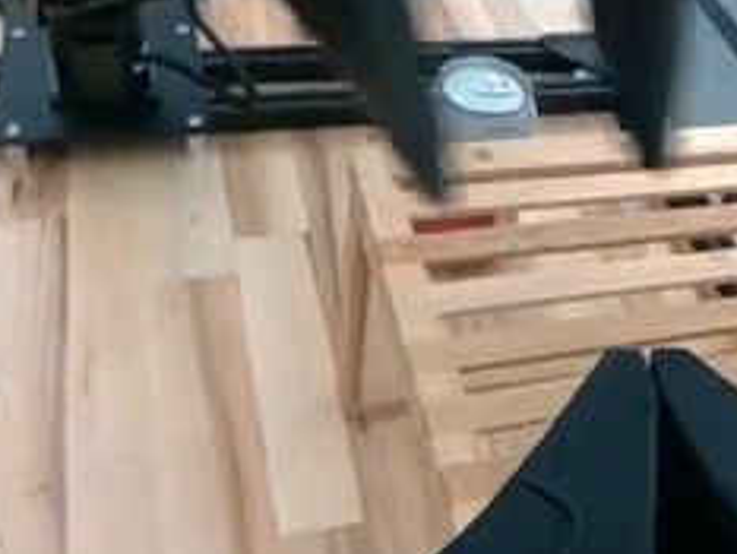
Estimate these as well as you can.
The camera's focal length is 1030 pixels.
Could you tell me how far apart the spot at pixel (x=324, y=485) and the spot at pixel (x=710, y=90) really are? Round it. 2.04 m.
Find the distance between the spot at pixel (x=55, y=409) and the spot at pixel (x=77, y=150). Round it. 0.21 m.
Is the spot at pixel (x=324, y=485) out past 1.1 m from the camera? No.
